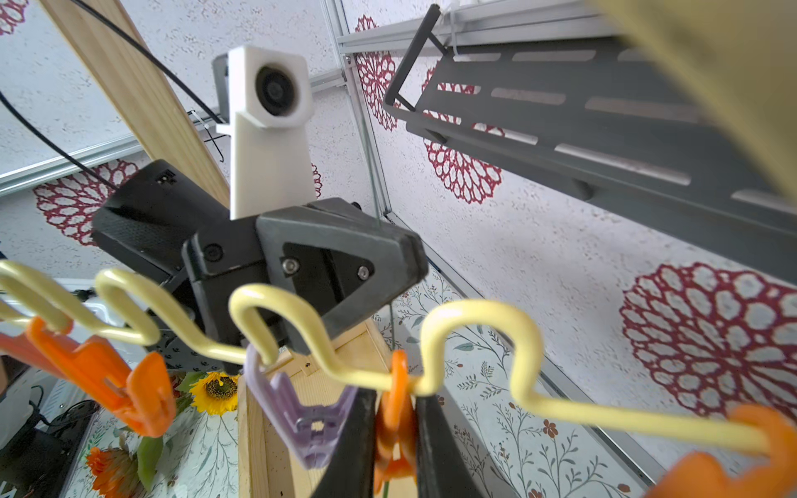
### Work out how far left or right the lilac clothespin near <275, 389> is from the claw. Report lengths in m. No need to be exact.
Roughly 0.05 m left.

